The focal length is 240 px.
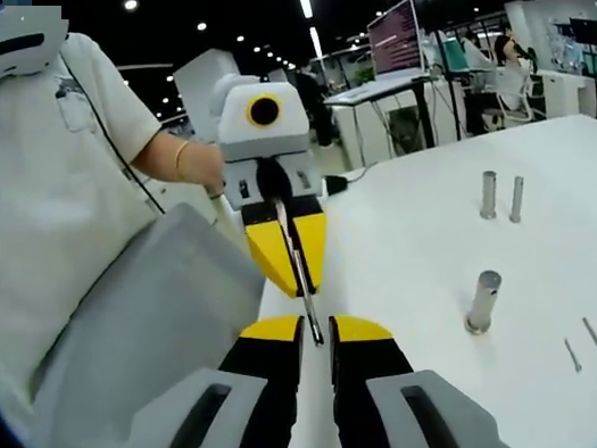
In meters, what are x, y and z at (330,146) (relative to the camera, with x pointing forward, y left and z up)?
(3.585, -0.492, 1.209)

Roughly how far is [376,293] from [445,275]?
0.079m

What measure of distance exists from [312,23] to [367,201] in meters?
5.183

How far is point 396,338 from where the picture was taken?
0.627 feet

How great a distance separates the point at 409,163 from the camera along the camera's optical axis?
48.5 cm

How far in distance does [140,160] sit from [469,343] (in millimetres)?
509

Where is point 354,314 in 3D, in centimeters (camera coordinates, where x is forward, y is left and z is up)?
(23.3, -5.7, -9.4)

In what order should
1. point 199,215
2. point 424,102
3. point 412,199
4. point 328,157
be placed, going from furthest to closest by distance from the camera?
point 328,157 → point 424,102 → point 412,199 → point 199,215

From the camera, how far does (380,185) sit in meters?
0.446

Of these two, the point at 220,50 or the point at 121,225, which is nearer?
the point at 121,225

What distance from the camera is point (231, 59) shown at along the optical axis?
12.201ft

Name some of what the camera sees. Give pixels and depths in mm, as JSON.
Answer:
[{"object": "thin cotter pin", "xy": [299, 267], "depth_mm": 124}]

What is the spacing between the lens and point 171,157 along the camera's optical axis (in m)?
0.339

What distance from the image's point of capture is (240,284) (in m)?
0.309

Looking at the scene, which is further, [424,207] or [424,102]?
[424,102]

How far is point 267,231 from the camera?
0.136m

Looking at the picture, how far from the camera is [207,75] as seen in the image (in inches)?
135.37

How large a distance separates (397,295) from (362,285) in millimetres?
44
